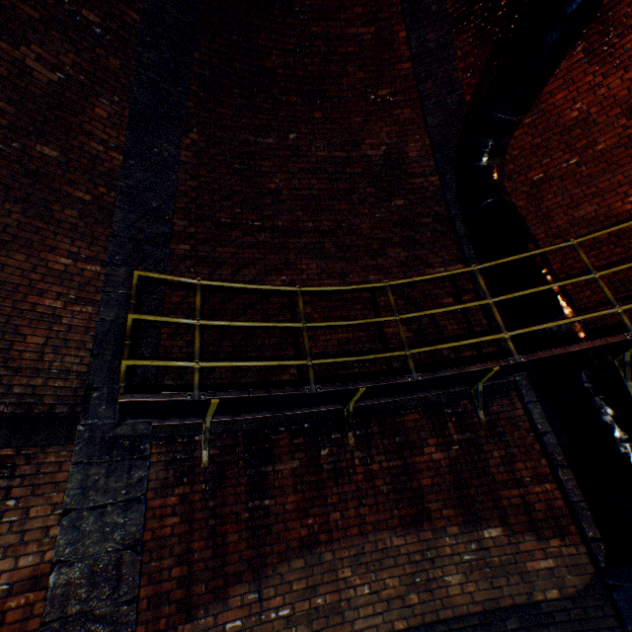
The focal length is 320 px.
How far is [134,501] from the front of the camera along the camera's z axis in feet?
10.4

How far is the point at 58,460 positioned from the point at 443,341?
499cm

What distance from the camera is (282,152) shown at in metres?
5.28

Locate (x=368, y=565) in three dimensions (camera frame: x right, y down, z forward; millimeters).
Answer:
(613, 2891, 3664)

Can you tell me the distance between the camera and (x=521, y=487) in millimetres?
4012

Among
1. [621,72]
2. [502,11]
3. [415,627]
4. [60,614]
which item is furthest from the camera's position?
[502,11]

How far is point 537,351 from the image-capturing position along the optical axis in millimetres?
3840

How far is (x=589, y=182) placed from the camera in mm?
4859

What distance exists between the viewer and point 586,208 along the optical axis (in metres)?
4.84

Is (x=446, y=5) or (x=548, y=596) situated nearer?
(x=548, y=596)

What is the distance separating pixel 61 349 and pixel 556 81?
7.86 m

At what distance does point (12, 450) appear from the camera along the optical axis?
2994 millimetres

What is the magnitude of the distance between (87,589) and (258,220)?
15.3 feet

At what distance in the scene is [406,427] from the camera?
4.43 metres

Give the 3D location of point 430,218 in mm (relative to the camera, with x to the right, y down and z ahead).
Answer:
(1956, -1668, 5418)

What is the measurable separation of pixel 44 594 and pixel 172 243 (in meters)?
3.89

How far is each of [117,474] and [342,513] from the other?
8.39 feet

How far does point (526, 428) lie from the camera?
168 inches

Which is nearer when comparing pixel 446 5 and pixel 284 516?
pixel 284 516

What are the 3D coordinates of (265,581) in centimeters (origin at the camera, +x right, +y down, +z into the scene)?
(-55, 285, 339)

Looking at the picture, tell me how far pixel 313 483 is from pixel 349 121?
5.68m

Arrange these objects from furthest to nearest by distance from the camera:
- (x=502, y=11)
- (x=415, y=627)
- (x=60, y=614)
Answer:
(x=502, y=11), (x=415, y=627), (x=60, y=614)

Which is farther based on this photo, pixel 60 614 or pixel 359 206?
pixel 359 206
